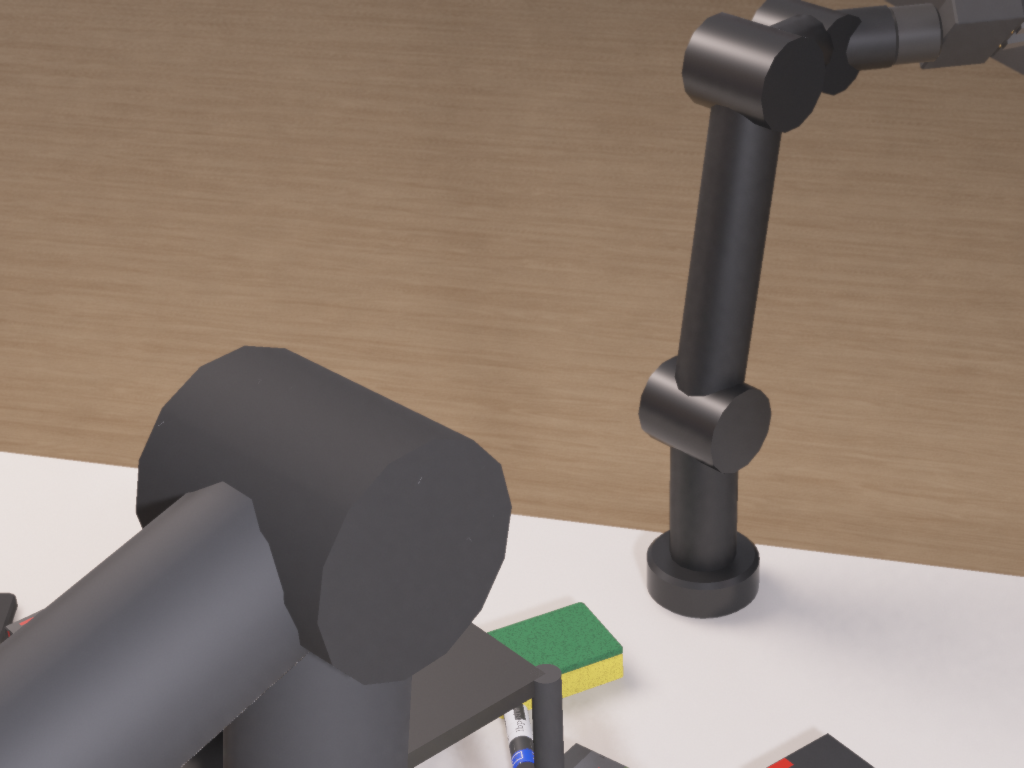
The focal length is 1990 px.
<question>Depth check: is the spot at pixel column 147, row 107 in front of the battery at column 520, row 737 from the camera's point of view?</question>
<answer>No</answer>
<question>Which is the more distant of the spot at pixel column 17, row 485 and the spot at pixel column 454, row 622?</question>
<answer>I think the spot at pixel column 17, row 485.</answer>
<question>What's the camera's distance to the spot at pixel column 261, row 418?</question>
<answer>Roughly 0.73 m.</answer>
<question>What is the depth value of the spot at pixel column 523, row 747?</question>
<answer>Depth: 1.42 m.</answer>
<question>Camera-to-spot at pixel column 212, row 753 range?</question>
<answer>The spot at pixel column 212, row 753 sits about 1.08 m away.</answer>
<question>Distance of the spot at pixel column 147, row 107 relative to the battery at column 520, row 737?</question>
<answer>roughly 3.54 m</answer>
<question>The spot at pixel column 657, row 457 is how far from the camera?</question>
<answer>That's 3.32 m.</answer>
